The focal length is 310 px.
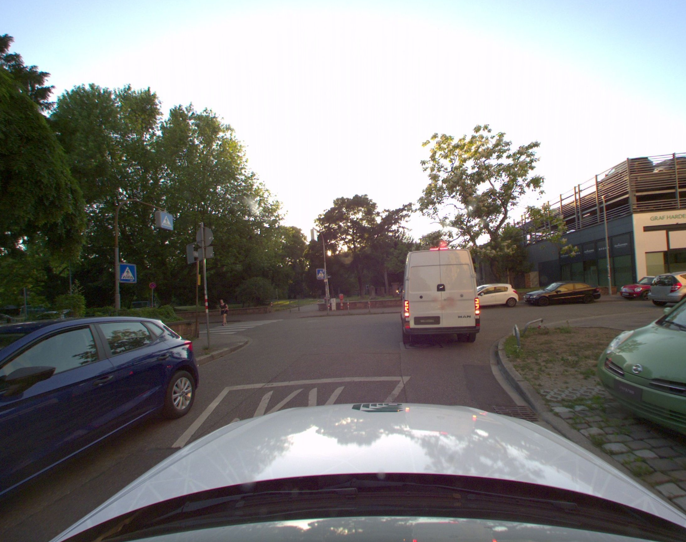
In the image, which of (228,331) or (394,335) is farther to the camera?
(228,331)

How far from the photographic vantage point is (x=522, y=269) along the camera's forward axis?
1185 inches

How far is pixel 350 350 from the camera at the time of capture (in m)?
7.85

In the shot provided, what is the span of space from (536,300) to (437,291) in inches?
573

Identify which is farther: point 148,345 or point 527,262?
point 527,262

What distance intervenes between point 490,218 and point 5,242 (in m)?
24.7

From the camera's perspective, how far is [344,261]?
138 feet

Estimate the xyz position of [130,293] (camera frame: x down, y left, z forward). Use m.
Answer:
(2.53, 23.19, 36.15)

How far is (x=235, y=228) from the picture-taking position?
2918cm

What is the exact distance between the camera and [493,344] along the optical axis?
779cm

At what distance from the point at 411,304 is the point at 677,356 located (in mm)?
5384

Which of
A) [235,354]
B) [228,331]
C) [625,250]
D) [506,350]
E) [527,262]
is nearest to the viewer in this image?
[506,350]

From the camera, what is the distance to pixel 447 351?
7183mm

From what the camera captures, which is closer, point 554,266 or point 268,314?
point 268,314

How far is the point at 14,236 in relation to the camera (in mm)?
13149

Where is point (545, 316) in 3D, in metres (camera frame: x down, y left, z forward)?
(1.94, -8.89, 12.49)

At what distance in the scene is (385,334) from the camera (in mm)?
10314

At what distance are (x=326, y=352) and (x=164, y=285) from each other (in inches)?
1194

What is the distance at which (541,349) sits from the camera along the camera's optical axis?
603 cm

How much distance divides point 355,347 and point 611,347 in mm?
5806

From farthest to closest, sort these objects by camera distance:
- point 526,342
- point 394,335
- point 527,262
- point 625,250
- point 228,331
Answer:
point 527,262 → point 625,250 → point 228,331 → point 394,335 → point 526,342

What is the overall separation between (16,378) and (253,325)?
16.1 metres

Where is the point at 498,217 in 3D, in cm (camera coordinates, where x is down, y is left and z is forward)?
(-434, -1292, 2439)
